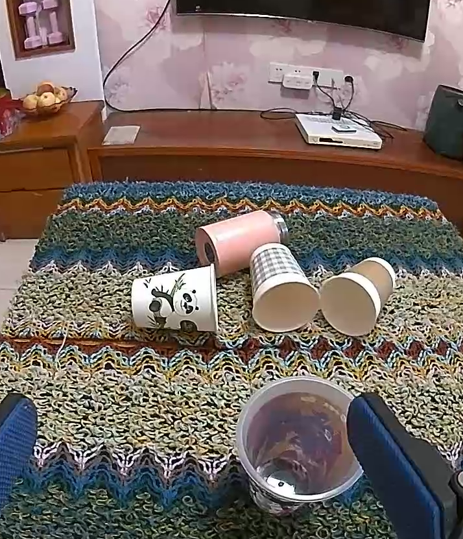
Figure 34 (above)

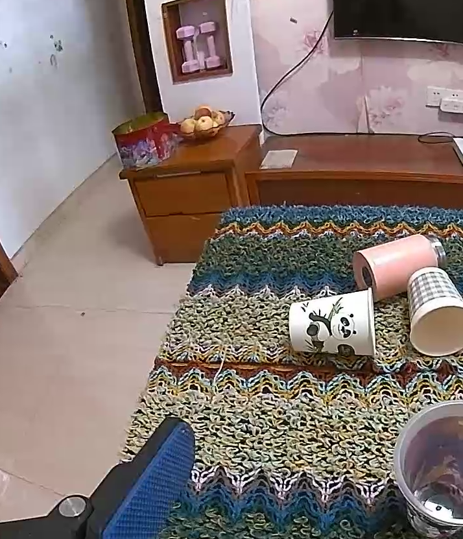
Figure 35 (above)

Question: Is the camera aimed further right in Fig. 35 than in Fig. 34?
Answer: No

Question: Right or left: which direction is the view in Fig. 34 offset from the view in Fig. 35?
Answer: Right

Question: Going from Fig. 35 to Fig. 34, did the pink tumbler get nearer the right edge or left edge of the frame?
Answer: Left edge

